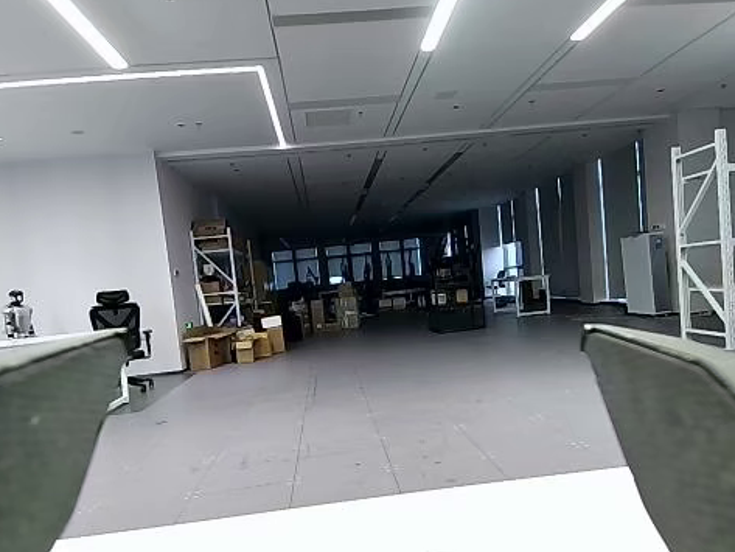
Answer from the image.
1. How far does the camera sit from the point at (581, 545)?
Approximately 14.5in.
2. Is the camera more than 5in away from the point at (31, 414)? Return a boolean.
False
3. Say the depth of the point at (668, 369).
About 2.5in.
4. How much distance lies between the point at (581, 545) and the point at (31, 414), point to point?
Around 17.0in.
